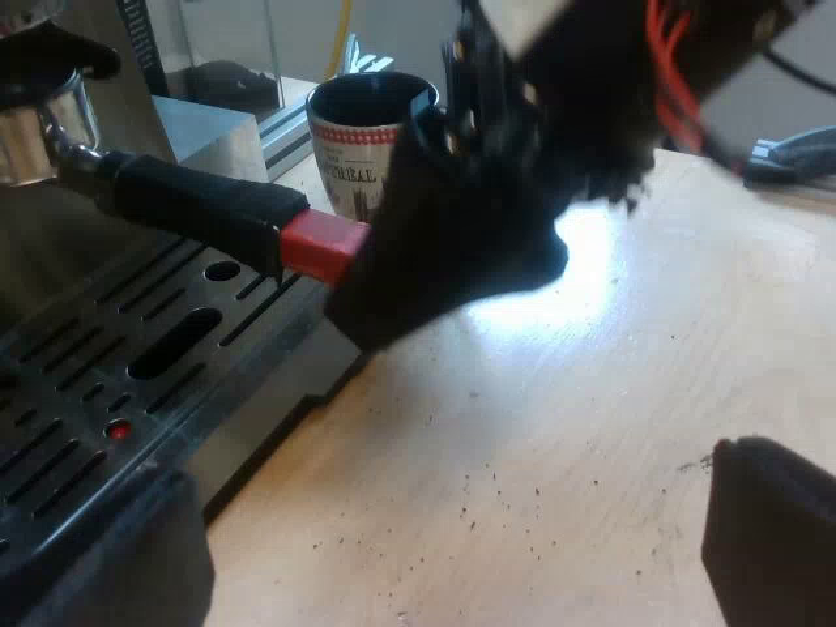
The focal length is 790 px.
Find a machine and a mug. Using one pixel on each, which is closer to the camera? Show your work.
Machine: at (131, 52), depth ≈ 41.1 cm
Mug: at (370, 144), depth ≈ 45.3 cm
Comparison: 41.1 < 45.3
Closer: machine
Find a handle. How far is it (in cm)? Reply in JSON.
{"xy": [196, 199], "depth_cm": 28.6}
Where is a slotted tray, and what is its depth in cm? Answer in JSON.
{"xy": [79, 392], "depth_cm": 35.0}
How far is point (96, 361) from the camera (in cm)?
36.6
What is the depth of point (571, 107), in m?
0.217
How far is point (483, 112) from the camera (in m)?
0.225
